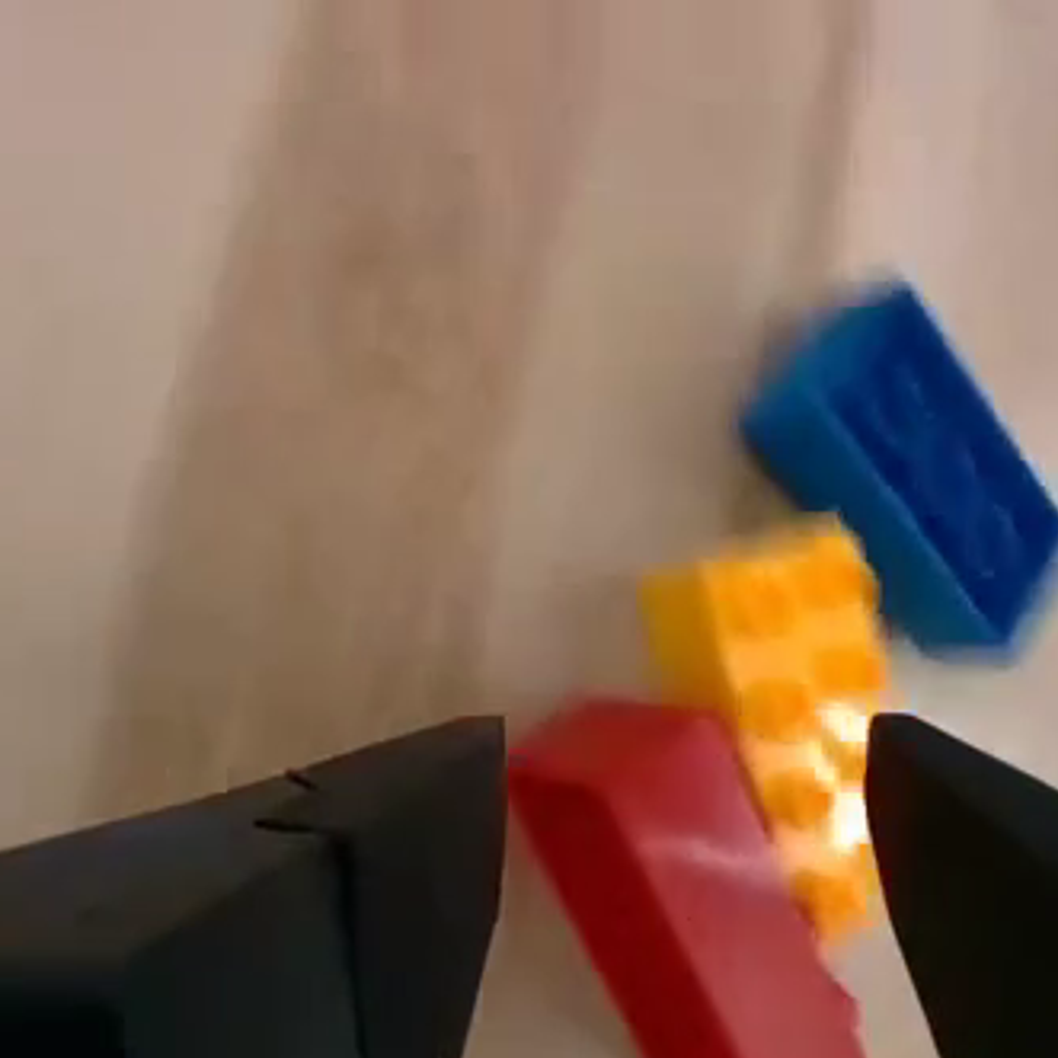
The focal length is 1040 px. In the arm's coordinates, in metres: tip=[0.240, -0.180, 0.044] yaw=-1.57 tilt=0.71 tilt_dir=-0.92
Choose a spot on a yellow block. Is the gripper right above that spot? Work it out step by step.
Yellow block: at (781, 669)
Going straight down, the gripper lands at: (475, 732)
Error right in the picture ≈ 0.040 m
Error up in the picture ≈ 0.008 m
Picture right, in the arm's axes = (cos(yaw), sin(yaw)) = (cos(-1.57), sin(-1.57)) = (0.001, -1.000)
Picture up, in the arm's axes = (-sin(yaw), cos(yaw)) = (1.000, 0.001)
Move = error right × picture right + error up × picture up = 0.040 × (0.001, -1.000) + 0.008 × (1.000, 0.001) = (0.008, -0.040) m
Goal = tip + move = (0.240, -0.180) + (0.008, -0.040) = (0.248, -0.220) m
Length of the move = √(0.008² + (-0.040)²) = 0.041 m
Lined up (within 0.02 m)? 0.041 ≥ 0.02, so no
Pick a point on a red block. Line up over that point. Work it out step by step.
Red block: at (676, 912)
Going straight down, the gripper lands at: (475, 732)
Error right in the picture ≈ 0.014 m
Error up in the picture ≈ -0.022 m
Picture right, in the arm's axes = (cos(yaw), sin(yaw)) = (cos(-1.57), sin(-1.57)) = (0.001, -1.000)
Picture up, in the arm's axes = (-sin(yaw), cos(yaw)) = (1.000, 0.001)
Move = error right × picture right + error up × picture up = 0.014 × (0.001, -1.000) + (-0.022) × (1.000, 0.001) = (-0.022, -0.014) m
Goal = tip + move = (0.240, -0.180) + (-0.022, -0.014) = (0.218, -0.194) m
Length of the move = √((-0.022)² + (-0.014)²) = 0.026 m
Already lined up (within 0.02 m)? 0.026 ≥ 0.02, so no
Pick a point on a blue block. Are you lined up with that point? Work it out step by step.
Blue block: at (912, 471)
Going straight down, the gripper lands at: (475, 732)
Error right in the picture ≈ 0.072 m
Error up in the picture ≈ 0.041 m
Picture right, in the arm's axes = (cos(yaw), sin(yaw)) = (cos(-1.57), sin(-1.57)) = (0.001, -1.000)
Picture up, in the arm's axes = (-sin(yaw), cos(yaw)) = (1.000, 0.001)
Move = error right × picture right + error up × picture up = 0.072 × (0.001, -1.000) + 0.041 × (1.000, 0.001) = (0.041, -0.072) m
Goal = tip + move = (0.240, -0.180) + (0.041, -0.072) = (0.281, -0.252) m
Length of the move = √(0.041² + (-0.072)²) = 0.083 m
Lined up (within 0.02 m)? 0.083 ≥ 0.02, so no
